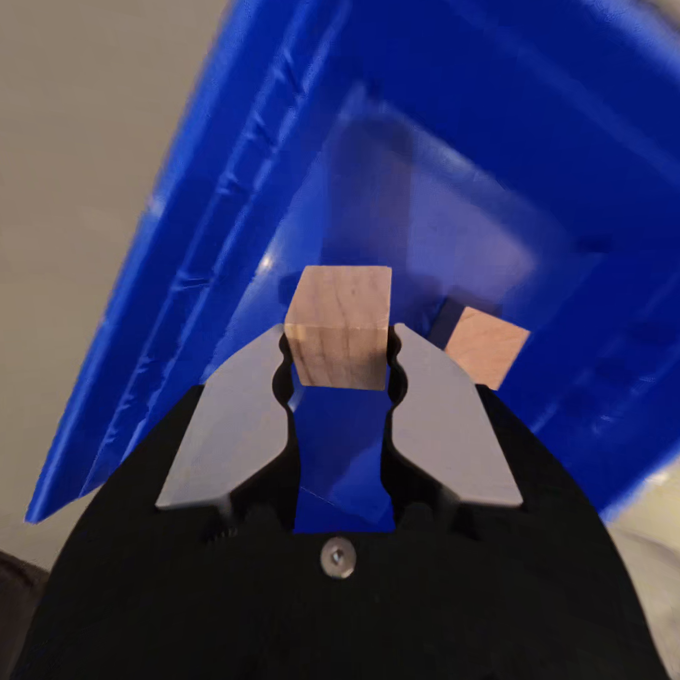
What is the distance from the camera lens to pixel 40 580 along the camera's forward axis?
0.36 meters

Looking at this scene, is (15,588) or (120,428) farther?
(15,588)

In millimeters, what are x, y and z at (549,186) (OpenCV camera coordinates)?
(111, -82, 163)

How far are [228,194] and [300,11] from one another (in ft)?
0.22

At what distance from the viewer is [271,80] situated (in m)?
0.12

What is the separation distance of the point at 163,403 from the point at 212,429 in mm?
144

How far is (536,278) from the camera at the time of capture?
0.20 meters

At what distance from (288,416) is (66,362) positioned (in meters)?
0.25

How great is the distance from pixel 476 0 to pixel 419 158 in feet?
0.27

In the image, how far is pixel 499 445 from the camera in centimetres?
7.3

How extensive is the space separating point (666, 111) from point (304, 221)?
0.16 metres

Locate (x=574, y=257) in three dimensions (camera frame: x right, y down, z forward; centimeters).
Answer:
(14.8, -5.3, 19.4)

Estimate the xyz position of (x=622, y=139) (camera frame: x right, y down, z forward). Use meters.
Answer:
(0.106, -0.075, 0.115)

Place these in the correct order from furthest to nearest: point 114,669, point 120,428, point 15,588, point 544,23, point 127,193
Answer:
point 15,588
point 127,193
point 120,428
point 544,23
point 114,669

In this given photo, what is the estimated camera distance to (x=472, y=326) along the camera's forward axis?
6.66 inches

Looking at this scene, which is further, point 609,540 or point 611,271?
point 611,271

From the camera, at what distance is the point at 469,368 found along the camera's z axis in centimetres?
17.5

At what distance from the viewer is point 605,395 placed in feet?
0.48

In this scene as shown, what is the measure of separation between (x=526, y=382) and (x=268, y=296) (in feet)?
0.58

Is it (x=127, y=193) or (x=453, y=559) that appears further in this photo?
(x=127, y=193)

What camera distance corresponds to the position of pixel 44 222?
209 millimetres

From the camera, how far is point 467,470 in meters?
0.07

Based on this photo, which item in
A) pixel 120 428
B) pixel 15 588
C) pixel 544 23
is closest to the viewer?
pixel 544 23
